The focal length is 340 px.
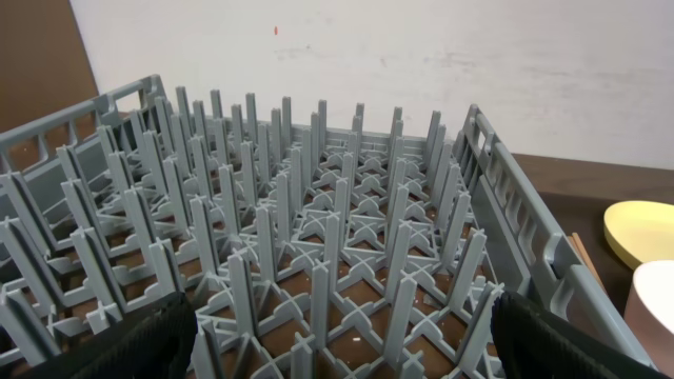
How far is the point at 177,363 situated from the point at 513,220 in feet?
0.990

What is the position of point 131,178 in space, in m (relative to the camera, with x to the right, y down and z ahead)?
(-0.214, -0.012, 0.348)

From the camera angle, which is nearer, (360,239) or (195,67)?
(360,239)

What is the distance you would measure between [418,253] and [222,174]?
21.5 centimetres

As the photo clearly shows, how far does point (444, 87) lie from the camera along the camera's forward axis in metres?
0.556

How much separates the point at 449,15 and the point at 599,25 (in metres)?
0.213

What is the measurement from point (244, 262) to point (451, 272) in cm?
20.5

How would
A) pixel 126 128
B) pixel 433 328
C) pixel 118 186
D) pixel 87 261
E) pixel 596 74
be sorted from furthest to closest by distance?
1. pixel 596 74
2. pixel 126 128
3. pixel 118 186
4. pixel 433 328
5. pixel 87 261

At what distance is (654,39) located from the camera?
0.486 m

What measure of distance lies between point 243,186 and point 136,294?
0.157m

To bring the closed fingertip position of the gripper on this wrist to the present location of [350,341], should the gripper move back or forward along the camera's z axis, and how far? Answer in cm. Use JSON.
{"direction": "forward", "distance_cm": 17.3}

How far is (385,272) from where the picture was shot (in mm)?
336

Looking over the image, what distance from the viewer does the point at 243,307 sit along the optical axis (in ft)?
0.797

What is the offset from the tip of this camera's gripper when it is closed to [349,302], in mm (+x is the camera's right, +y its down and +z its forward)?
(9, 59, 187)

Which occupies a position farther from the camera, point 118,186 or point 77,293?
point 118,186

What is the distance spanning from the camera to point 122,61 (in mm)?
603

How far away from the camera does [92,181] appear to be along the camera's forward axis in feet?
1.359

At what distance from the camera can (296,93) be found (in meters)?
0.593

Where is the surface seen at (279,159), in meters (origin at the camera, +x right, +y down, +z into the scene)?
(-0.087, -0.045, 0.496)

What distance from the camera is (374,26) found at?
526 mm

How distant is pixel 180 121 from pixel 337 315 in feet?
1.191

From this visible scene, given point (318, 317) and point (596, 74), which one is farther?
point (596, 74)

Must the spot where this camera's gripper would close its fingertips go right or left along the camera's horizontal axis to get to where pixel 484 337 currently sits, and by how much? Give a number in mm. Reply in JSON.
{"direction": "right", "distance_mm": 103}

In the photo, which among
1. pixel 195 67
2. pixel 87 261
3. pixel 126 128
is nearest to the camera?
pixel 87 261

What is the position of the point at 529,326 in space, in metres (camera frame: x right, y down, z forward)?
(0.042, 0.030, 0.075)

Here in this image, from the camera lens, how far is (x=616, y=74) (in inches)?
20.21

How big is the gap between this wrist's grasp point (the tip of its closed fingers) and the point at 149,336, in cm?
4.6
